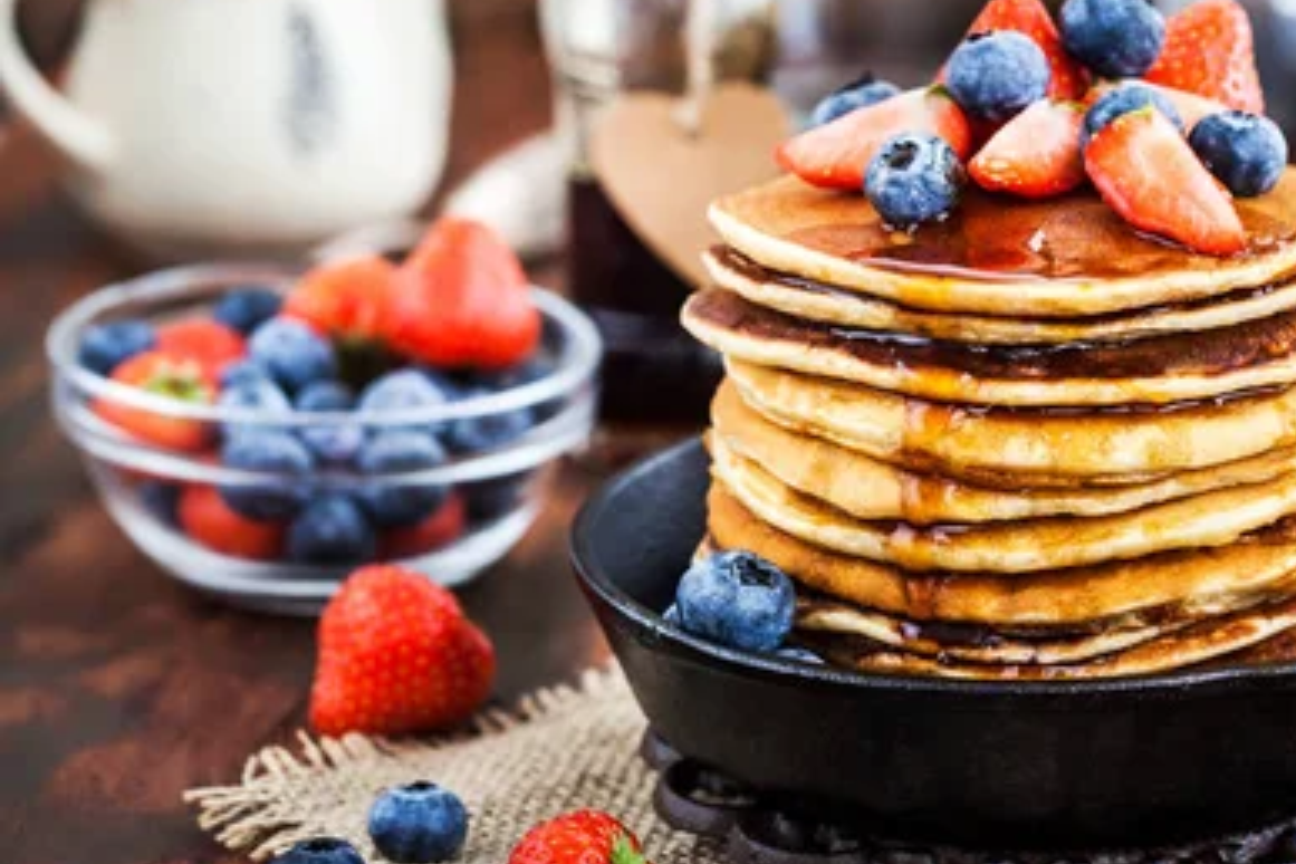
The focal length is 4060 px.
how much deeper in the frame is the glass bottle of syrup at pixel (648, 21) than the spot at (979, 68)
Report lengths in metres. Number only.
0.19
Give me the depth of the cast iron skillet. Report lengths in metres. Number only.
0.65
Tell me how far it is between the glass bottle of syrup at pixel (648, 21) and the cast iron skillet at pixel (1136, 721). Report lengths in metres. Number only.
0.28
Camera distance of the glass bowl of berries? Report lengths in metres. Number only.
0.79
